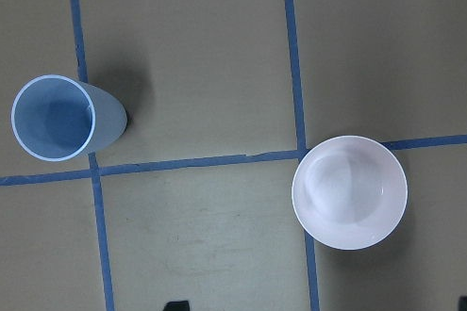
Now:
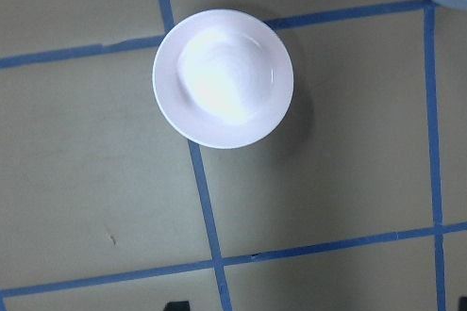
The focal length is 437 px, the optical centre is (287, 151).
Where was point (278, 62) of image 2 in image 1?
[391, 177]
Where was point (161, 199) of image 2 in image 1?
[276, 290]
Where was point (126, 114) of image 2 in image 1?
[257, 213]
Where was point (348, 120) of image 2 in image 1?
[446, 230]
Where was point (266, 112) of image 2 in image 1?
[378, 220]
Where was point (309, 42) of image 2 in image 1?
[416, 163]
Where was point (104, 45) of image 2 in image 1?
[247, 156]
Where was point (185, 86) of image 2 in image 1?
[309, 193]
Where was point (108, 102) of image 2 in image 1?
[243, 202]
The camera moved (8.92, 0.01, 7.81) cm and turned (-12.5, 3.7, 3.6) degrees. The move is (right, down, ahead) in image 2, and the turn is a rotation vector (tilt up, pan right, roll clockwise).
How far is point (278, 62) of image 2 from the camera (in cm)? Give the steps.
Same point in image 1: (391, 177)
Lens distortion: small
Without the rotation = (391, 177) rotated by (12.5, -3.7, -3.6) degrees = (361, 76)
Parallax in x = 361 - 278 = 83 px
Pixels from centre = 361 - 287 = 74 px
Depth = (focal length * move right - pixels from centre * move ahead) / parallax = (437 * 8.92 - 74 * 7.81) / 83 = (3898.04 - 577.94) / 83 = 3320.1 / 83 = 40.0 cm
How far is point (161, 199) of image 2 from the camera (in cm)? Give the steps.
Same point in image 1: (276, 290)
Lens distortion: small
Without the rotation = (276, 290) rotated by (12.5, -3.7, -3.6) degrees = (254, 192)
Parallax in x = 254 - 161 = 93 px
Pixels from centre = 254 - 287 = -33 px
Depth = (focal length * move right - pixels from centre * move ahead) / parallax = (437 * 8.92 - (-33) * 7.81) / 93 = (3898.04 - (-257.73)) / 93 = 4155.77 / 93 = 44.7 cm
